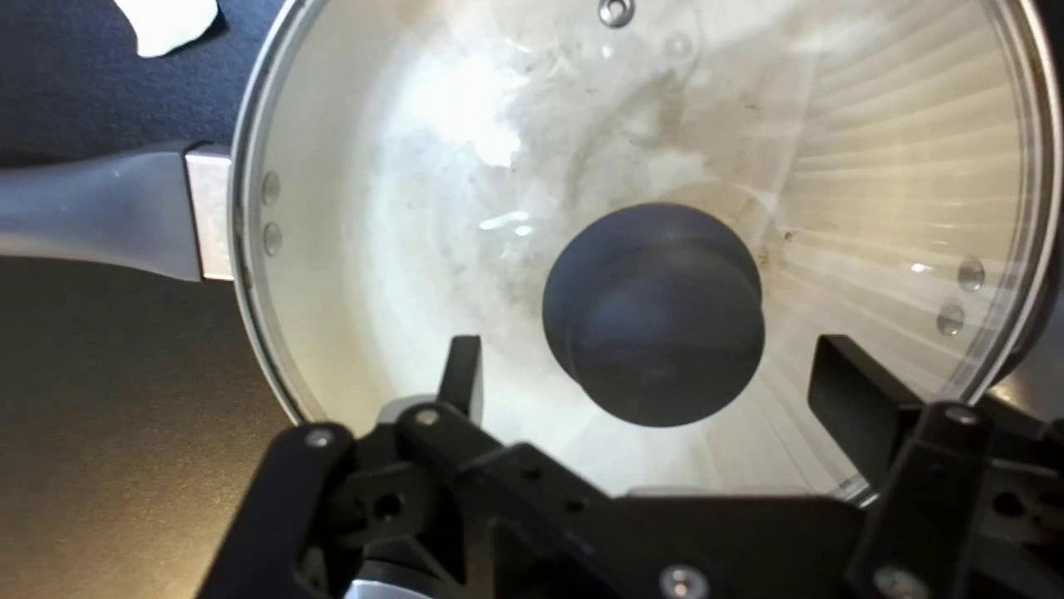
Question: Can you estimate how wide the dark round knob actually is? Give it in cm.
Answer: 6.2 centimetres

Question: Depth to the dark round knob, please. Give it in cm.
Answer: 16.1 centimetres

